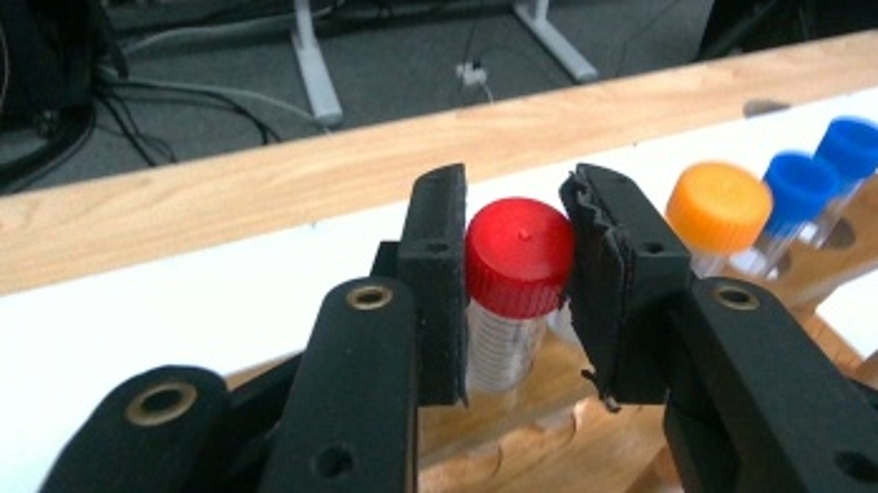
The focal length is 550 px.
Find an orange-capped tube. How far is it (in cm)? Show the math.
Pixel: (718, 212)
Edge pixels: (670, 197), (753, 239)
Apparent span = sqrt((753 - 670)**2 + (239 - 197)**2) = 93 px
Actual span ~ 2.0 cm
Depth = focal length * actual span / apparent span = 550 * 2.0 / 93 = 11.8 cm
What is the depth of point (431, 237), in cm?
7.9
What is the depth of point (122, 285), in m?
0.247
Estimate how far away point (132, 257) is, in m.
0.277
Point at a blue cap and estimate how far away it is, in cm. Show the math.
Pixel: (798, 177)
Edge pixels: (801, 154), (801, 222)
Apparent span = 222 - 154 = 68 px
Actual span ~ 1.7 cm
Depth = focal length * actual span / apparent span = 550 * 1.7 / 68 = 13.8 cm
